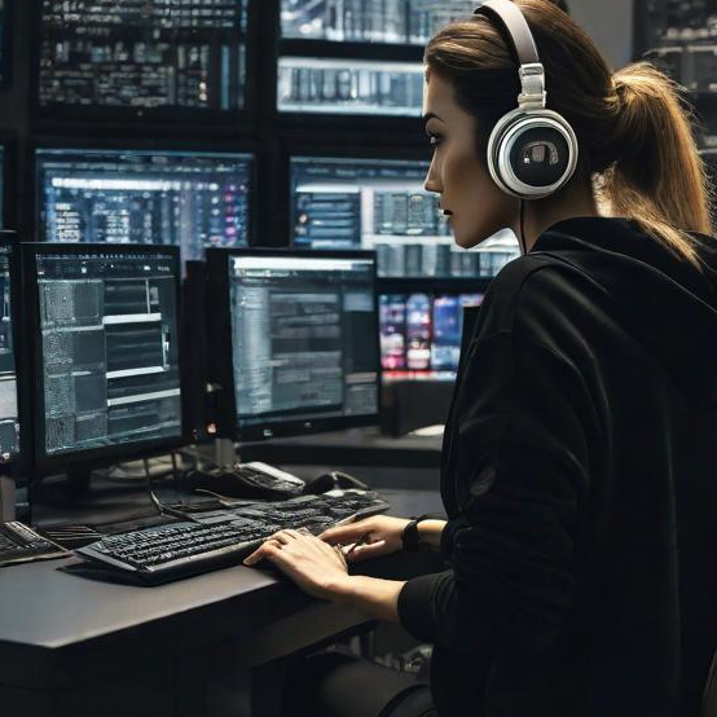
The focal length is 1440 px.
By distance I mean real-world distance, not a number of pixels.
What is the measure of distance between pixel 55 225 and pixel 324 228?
2.00 feet

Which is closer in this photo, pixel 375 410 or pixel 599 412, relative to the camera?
pixel 599 412

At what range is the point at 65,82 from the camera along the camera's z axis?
3.29 metres

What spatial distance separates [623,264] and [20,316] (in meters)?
1.10

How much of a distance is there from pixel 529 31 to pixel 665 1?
4.59ft

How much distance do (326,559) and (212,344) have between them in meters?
0.90

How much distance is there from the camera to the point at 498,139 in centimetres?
157

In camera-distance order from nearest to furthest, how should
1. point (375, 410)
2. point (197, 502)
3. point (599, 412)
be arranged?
point (599, 412) < point (197, 502) < point (375, 410)

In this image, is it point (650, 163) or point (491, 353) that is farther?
point (650, 163)

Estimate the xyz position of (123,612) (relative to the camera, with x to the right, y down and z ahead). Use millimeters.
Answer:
(-262, 285, 1617)

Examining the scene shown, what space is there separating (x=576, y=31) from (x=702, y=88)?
1.30m

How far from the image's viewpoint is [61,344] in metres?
2.32

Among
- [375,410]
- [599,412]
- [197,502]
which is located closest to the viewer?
[599,412]

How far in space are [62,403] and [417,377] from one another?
46.2 inches

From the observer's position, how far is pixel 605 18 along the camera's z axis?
4.68m

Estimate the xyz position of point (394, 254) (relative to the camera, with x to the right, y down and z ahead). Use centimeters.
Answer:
(8, -25, 342)

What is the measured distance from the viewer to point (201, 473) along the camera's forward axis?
101 inches

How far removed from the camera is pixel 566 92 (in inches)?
63.5

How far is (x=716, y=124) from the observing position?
2873 millimetres

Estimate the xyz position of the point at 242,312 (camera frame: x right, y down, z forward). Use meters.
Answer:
(-0.21, -0.08, 2.66)

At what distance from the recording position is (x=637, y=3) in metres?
2.87

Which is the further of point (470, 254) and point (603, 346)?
point (470, 254)

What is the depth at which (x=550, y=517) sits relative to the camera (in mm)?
1326
